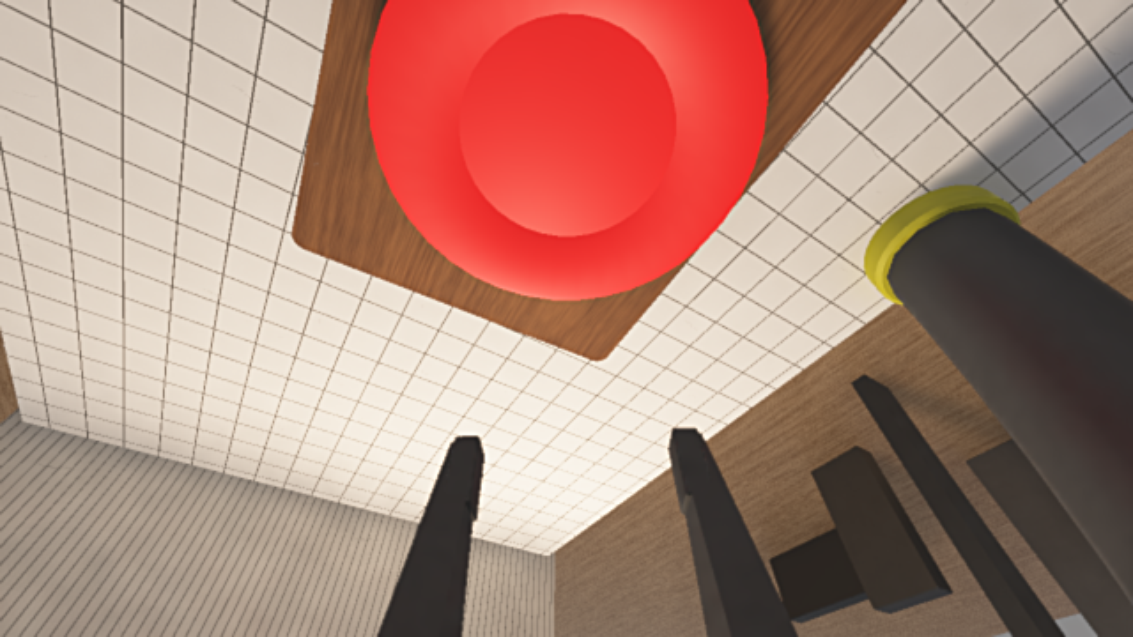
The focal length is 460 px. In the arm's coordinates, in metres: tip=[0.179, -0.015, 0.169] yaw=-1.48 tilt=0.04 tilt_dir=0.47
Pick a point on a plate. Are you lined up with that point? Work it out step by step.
Plate: at (567, 133)
Going straight down, the gripper lands at: (569, 158)
Offset right in the picture ~ -0.001 m
Offset up in the picture ~ 0.016 m
Picture right, in the arm's axes = (cos(yaw), sin(yaw)) = (cos(-1.48), sin(-1.48)) = (0.091, -0.996)
Picture up, in the arm's axes = (-sin(yaw), cos(yaw)) = (0.996, 0.091)
Move = offset right * picture right + offset up * picture up = -0.001 * (0.091, -0.996) + 0.016 * (0.996, 0.091) = (0.016, 0.002) m
Goal = tip + move = (0.179, -0.015) + (0.016, 0.002) = (0.195, -0.013) m
Distance to move = sqrt(0.016**2 + 0.002**2) = 0.016 m
Lined up (within 0.02 m)? 0.016 < 0.02, so yes
